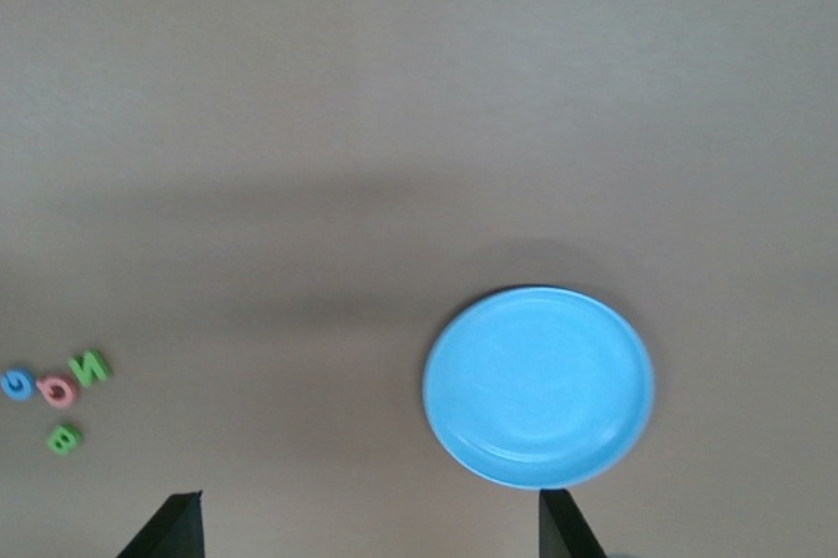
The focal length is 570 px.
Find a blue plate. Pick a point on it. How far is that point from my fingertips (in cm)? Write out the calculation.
Where the fingertips would meet: at (370, 501), depth ≈ 16.4 cm
Blue plate: at (541, 375), depth ≈ 52.2 cm
Ahead = object depth - fingertip depth = 52.2 - 16.4 = 35.8 cm
Right of the fingertips ≈ 13.3 cm
Down from the fingertips ≈ 1.6 cm
Distance = sqrt(ahead^2 + right^2 + down^2) = sqrt(35.8^2 + 13.3^2 + 1.6^2) = 38.2 cm
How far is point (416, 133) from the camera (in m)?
0.474
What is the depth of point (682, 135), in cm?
45.5
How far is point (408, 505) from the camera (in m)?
0.581
